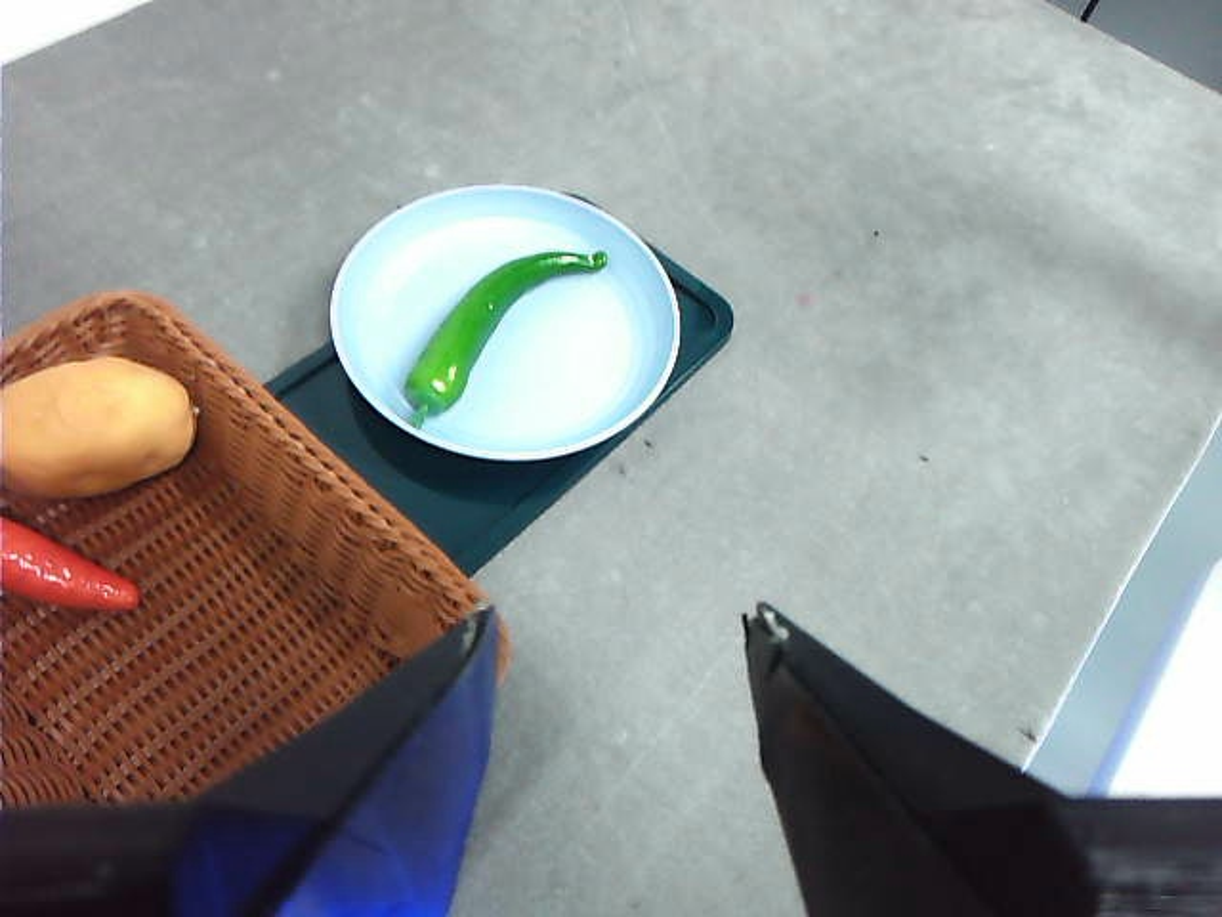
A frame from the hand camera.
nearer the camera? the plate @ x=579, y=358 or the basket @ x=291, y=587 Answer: The basket
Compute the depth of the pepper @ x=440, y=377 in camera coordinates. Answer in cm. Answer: 48 cm
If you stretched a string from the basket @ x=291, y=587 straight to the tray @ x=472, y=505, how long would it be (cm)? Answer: 10 cm
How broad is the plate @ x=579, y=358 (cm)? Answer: 20 cm
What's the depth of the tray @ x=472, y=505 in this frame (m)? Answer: 0.47 m
